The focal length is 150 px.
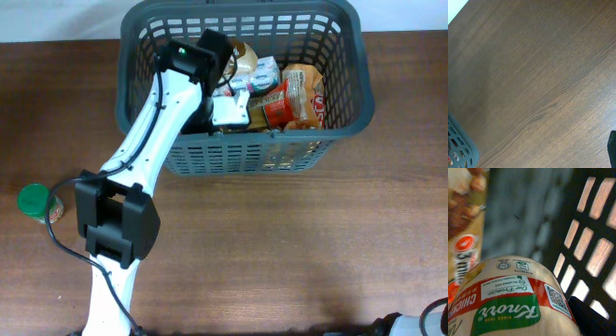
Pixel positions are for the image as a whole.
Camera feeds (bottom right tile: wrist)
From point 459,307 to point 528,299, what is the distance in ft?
0.106

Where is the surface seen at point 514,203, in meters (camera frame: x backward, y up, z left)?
(-0.172, 0.056, 0.020)

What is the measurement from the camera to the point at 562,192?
0.179 m

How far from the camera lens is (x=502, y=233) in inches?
7.41

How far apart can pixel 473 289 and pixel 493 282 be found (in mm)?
10

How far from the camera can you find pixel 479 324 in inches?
2.21

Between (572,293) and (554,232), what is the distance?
0.371ft

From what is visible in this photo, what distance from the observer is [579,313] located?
0.079 metres

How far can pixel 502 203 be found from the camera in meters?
0.168

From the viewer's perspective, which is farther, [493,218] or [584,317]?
[493,218]

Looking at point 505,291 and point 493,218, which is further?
point 493,218

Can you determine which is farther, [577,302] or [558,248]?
[558,248]

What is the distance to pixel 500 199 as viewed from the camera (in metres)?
0.165

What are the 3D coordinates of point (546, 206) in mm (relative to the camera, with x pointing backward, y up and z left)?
(-185, 54, -17)

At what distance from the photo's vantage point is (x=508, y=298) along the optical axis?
63 mm

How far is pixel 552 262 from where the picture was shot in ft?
0.742

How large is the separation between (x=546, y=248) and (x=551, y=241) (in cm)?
1.2
